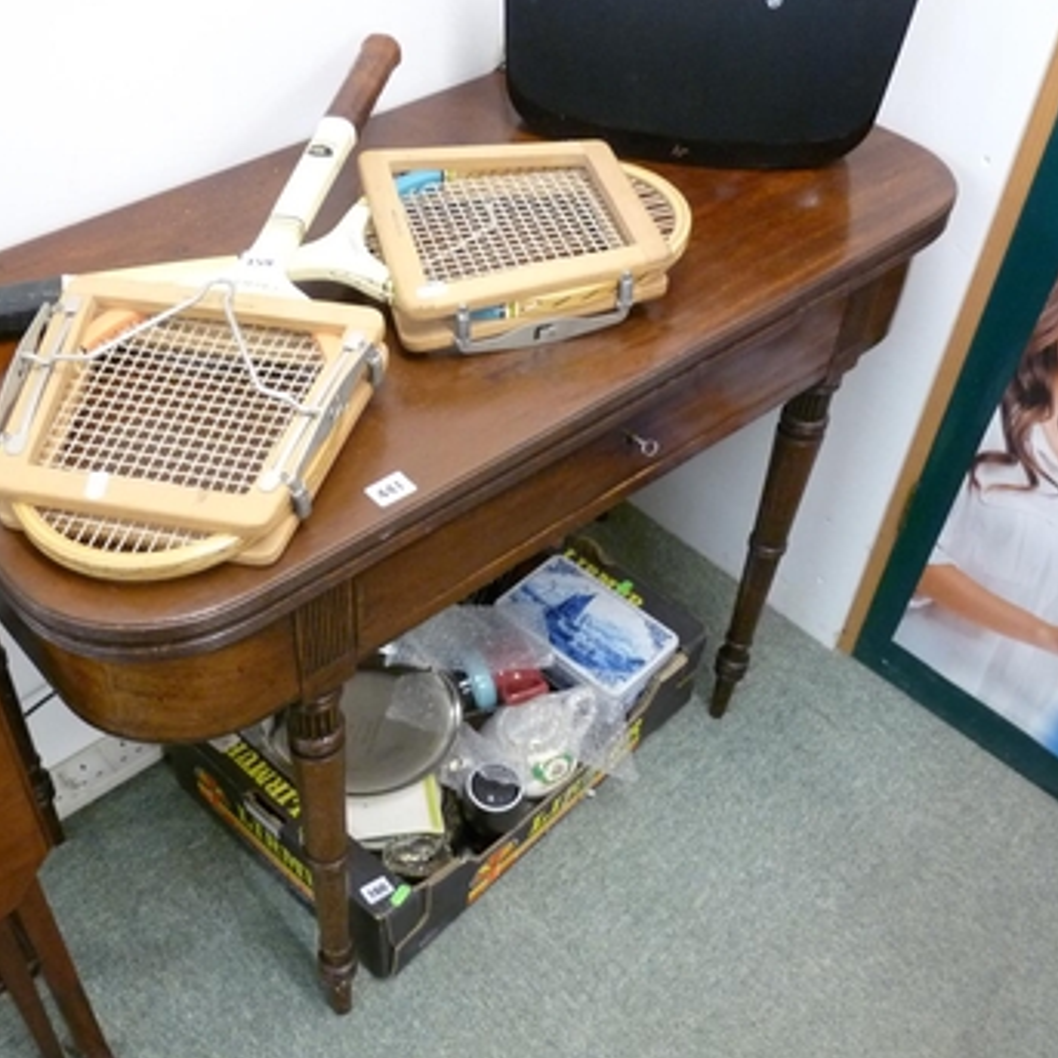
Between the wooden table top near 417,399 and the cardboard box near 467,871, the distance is 0.6m.
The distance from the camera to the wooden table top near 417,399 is 1.4m.
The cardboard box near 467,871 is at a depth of 1.9m.
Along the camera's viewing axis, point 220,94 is 1.7m out.
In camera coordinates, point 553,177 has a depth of 1.6m.
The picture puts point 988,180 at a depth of 1.8m.
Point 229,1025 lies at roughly 1.9m from the camera.
